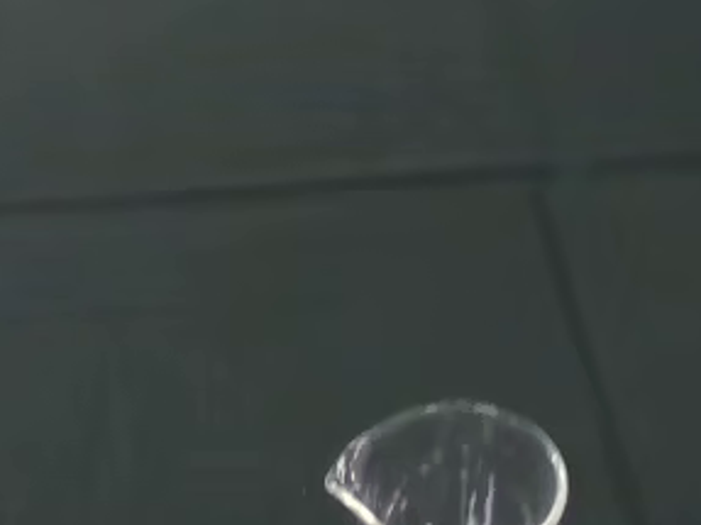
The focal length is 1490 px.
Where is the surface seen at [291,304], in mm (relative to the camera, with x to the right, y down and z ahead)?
(-27, 19, 675)

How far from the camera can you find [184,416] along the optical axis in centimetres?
62.2

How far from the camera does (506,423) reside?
1.592 ft

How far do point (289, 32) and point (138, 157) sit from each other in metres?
0.138

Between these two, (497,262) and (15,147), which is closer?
(497,262)

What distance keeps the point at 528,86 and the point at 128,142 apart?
8.46 inches

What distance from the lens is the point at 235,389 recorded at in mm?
634

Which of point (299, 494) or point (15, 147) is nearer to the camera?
point (299, 494)

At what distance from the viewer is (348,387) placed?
0.633 metres

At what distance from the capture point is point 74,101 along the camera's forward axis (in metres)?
0.805

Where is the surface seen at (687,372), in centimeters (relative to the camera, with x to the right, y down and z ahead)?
(14.3, 4.7, 63.4)

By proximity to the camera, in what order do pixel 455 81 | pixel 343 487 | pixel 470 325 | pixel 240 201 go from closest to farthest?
pixel 343 487, pixel 470 325, pixel 240 201, pixel 455 81

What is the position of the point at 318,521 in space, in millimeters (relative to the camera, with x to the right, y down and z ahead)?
(-12, 101, 577)

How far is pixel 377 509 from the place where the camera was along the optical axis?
48.5 cm

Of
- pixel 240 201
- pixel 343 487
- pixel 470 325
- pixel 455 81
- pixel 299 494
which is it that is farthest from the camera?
pixel 455 81

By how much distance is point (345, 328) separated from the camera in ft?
2.169

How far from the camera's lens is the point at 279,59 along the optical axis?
0.830m

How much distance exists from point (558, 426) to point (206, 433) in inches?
5.72

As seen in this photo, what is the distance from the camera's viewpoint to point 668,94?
79.3 cm

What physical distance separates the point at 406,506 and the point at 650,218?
272mm

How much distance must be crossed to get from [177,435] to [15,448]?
2.60 inches

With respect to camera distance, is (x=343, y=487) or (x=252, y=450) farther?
(x=252, y=450)

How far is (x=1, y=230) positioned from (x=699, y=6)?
0.414 metres
